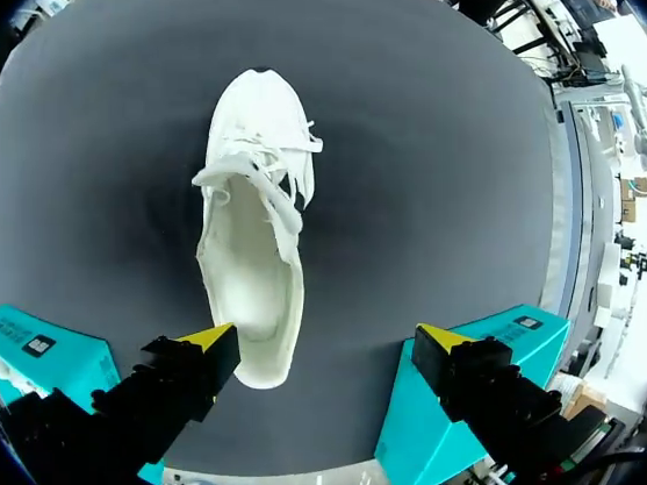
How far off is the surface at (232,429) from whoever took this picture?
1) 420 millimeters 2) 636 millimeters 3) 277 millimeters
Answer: 3) 277 millimeters
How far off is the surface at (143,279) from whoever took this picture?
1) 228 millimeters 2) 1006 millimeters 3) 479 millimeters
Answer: 1) 228 millimeters
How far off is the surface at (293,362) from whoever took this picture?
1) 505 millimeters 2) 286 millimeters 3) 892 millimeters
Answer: 2) 286 millimeters
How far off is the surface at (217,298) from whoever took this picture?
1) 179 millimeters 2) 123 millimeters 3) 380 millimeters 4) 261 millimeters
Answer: 1) 179 millimeters
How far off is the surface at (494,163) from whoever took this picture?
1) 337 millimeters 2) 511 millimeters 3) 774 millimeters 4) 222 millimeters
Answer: 1) 337 millimeters
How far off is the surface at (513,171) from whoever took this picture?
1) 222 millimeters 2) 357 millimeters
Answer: 2) 357 millimeters
